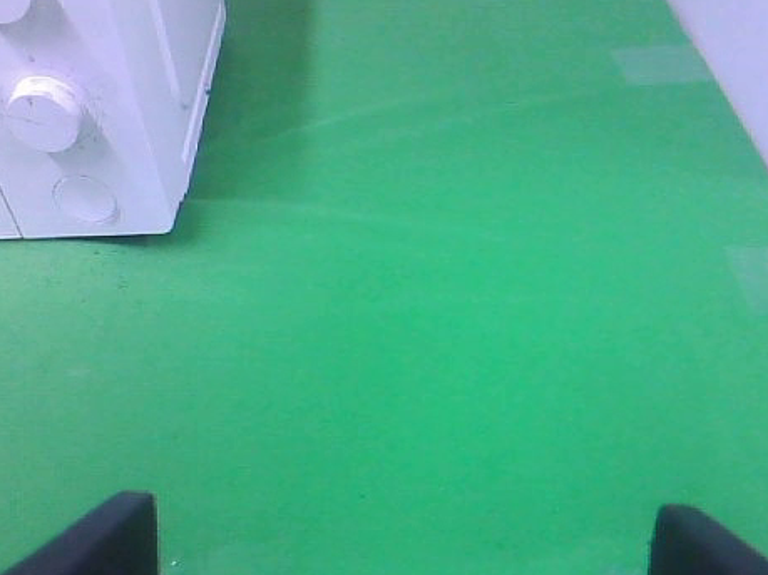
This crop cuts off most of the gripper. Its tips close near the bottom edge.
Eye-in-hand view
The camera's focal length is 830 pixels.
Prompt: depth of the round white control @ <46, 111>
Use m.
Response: ~0.43 m

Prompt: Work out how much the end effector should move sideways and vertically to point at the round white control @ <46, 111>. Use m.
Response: 0.18 m left; 0.03 m up

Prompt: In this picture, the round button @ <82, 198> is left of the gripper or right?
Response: left

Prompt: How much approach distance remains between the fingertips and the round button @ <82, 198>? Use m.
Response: ~0.39 m

